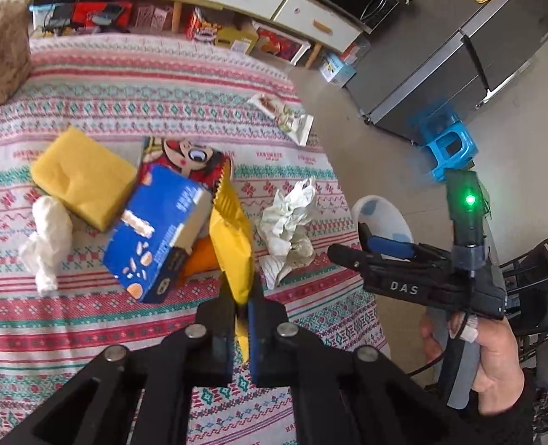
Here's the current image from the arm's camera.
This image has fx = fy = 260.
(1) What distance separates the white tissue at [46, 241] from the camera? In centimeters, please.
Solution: Close to 12.8 cm.
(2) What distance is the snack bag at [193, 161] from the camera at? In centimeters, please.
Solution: Estimated at 20.9 cm.
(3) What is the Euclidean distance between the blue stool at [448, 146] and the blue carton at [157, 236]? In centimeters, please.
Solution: Somewhere around 238.0 cm.
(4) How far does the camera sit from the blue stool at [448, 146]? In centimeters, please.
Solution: It's roughly 179.6 cm from the lens.
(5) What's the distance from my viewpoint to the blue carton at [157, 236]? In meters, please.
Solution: 0.161 m from the camera.
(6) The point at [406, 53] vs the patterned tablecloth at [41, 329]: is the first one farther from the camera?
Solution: Yes
